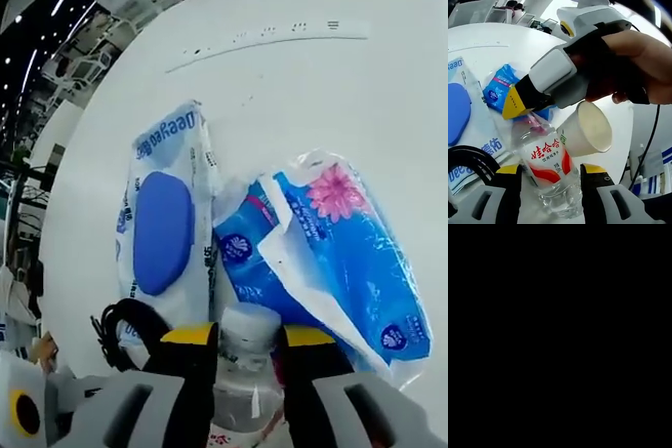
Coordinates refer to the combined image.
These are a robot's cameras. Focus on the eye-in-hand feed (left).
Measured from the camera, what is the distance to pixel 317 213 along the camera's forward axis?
4.50 inches

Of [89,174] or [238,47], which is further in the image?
[89,174]

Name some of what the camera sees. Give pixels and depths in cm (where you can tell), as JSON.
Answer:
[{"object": "blue tissue packs", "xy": [338, 265], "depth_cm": 10.2}, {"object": "bottle", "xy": [245, 378], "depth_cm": 12.5}, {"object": "round white table", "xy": [432, 109]}]

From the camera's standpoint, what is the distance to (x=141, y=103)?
29.8cm

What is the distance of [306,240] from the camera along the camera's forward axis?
0.09 metres

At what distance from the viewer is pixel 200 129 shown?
0.17 meters

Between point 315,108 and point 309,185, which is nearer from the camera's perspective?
point 309,185

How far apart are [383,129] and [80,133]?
0.64 meters

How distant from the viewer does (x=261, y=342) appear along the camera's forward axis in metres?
0.10

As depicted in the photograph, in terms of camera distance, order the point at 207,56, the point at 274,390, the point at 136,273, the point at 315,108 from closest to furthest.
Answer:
the point at 274,390 → the point at 315,108 → the point at 136,273 → the point at 207,56

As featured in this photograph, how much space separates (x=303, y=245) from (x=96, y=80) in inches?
170.78

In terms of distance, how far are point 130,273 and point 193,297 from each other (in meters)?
0.08

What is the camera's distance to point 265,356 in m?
0.10

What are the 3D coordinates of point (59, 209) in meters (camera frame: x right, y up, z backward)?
(-0.401, 0.036, -0.410)

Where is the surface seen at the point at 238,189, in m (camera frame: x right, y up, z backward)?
(0.011, 0.026, -0.160)

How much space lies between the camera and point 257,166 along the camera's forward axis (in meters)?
0.17

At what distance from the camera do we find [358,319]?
91 millimetres

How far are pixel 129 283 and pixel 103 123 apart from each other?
1.180 ft
